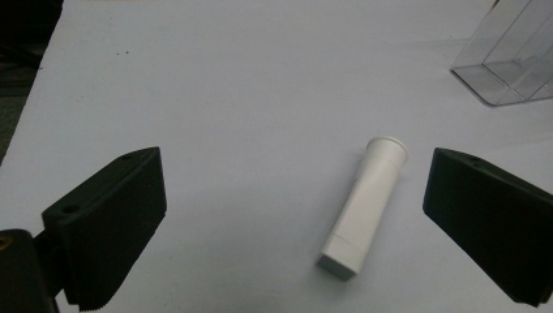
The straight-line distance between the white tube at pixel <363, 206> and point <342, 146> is 6.4 centimetres.
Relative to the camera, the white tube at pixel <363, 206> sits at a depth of 15.4 centimetres.
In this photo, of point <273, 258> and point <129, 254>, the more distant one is point <273, 258>.
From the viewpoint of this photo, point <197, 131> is 20.4 centimetres away.
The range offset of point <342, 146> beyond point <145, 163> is 12.8 centimetres.
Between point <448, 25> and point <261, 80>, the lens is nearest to point <261, 80>.
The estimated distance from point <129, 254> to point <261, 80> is 19.8 centimetres.
